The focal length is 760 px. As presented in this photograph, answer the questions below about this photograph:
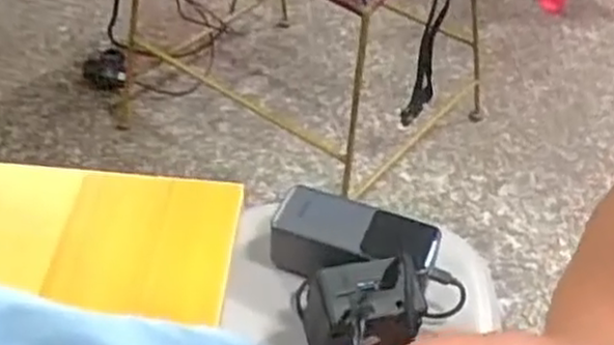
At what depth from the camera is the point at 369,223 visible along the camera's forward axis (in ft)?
1.919

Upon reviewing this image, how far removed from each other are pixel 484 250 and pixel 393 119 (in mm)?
279

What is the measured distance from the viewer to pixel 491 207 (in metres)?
1.095

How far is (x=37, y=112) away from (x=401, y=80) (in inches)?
23.04

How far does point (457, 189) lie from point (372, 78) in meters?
0.299

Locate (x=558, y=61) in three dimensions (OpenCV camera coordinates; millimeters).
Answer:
(470, -207, 1388)

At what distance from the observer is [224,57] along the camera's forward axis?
1330mm

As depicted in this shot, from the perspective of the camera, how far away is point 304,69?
127.3 centimetres

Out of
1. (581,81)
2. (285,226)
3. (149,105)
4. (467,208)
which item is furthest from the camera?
(581,81)

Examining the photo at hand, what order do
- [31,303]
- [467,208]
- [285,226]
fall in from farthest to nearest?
[467,208]
[285,226]
[31,303]

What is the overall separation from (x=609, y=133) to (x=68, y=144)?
2.865 feet

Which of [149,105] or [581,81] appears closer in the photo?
[149,105]

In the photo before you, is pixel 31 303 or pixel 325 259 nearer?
pixel 31 303

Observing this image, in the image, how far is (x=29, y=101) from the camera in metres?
1.236

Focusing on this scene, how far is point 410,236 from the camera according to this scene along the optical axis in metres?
0.585

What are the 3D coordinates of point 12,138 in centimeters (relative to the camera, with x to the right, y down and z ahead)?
(-43.1, -5.0, 114.6)

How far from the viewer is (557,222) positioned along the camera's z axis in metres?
1.078

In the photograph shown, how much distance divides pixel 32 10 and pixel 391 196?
778 mm

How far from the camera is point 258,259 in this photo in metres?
0.630

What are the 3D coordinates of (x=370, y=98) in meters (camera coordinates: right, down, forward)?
(0.109, -0.123, 1.262)

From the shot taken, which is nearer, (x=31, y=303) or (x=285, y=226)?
(x=31, y=303)

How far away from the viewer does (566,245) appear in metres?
1.045

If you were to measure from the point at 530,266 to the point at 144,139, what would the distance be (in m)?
0.598
